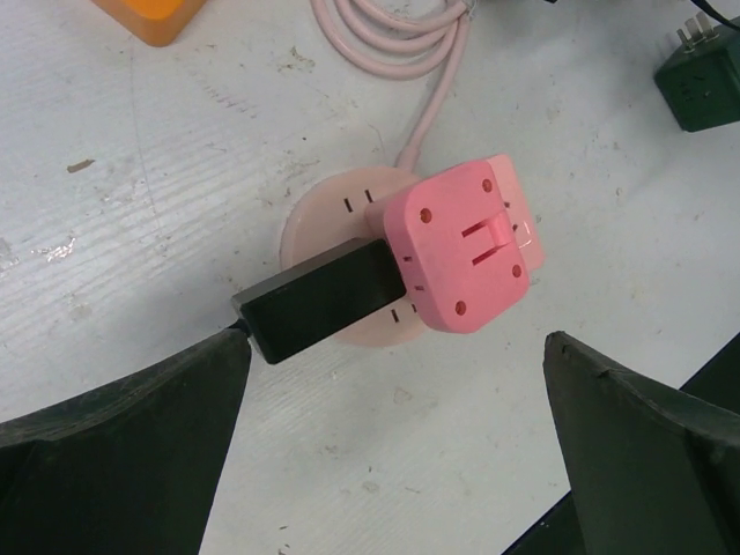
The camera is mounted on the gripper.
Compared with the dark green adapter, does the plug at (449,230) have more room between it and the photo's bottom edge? no
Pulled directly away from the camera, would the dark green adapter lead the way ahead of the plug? yes
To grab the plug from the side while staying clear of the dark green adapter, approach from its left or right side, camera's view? left
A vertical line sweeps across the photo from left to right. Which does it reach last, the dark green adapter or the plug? the dark green adapter
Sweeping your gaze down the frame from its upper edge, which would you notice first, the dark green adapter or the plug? the dark green adapter
